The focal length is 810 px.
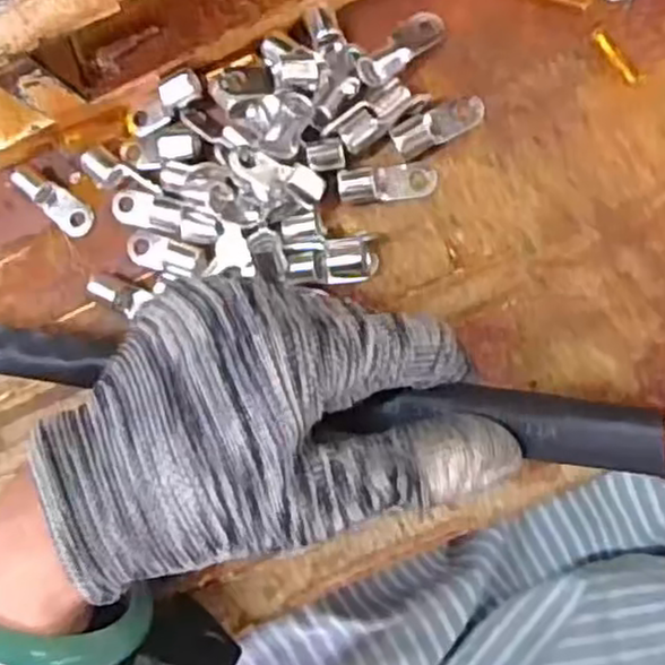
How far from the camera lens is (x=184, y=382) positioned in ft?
0.675

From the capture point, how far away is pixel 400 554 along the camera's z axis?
0.903 feet

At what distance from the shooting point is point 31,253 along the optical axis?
0.301 metres

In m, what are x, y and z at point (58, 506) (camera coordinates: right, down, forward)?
(-0.070, 0.044, 0.207)

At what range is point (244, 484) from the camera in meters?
0.200

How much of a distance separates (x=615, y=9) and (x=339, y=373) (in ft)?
0.531

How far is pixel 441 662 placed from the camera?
15.00 inches

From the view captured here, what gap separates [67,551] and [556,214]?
0.596 ft

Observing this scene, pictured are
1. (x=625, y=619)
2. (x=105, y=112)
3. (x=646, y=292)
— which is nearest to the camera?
(x=646, y=292)

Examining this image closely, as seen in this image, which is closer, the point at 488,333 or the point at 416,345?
the point at 416,345

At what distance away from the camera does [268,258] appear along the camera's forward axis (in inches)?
10.61

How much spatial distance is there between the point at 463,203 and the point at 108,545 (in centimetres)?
15.6

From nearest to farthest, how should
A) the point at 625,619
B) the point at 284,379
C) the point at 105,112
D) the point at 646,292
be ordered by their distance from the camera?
the point at 284,379, the point at 646,292, the point at 105,112, the point at 625,619

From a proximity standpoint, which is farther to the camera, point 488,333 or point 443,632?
point 443,632

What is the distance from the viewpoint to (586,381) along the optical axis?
0.866 feet

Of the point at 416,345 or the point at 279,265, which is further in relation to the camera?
the point at 279,265

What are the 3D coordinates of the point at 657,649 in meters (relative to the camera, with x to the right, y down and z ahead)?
(0.144, 0.141, 0.357)

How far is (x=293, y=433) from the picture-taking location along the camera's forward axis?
0.204m

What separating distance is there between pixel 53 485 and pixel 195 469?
39 mm

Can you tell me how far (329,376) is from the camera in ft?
0.660

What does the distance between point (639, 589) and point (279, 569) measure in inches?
7.59

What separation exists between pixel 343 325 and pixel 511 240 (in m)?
0.091

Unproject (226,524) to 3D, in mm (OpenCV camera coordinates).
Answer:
(-27, 48, 204)
